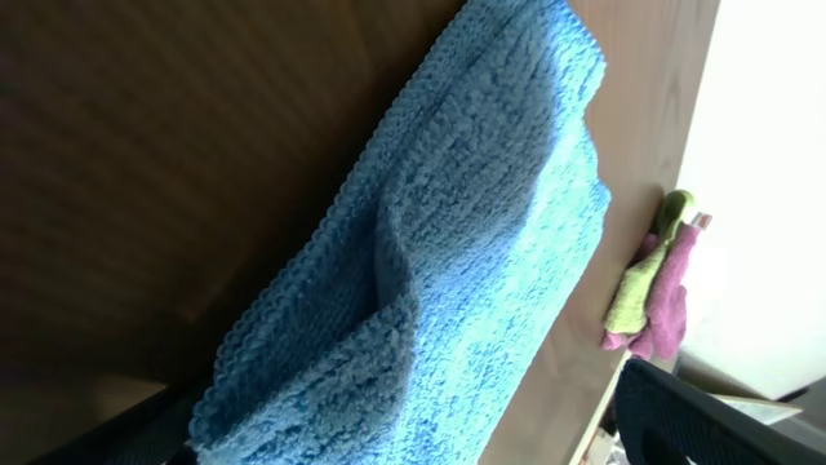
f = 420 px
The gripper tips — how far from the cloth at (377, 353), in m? 0.012 m.
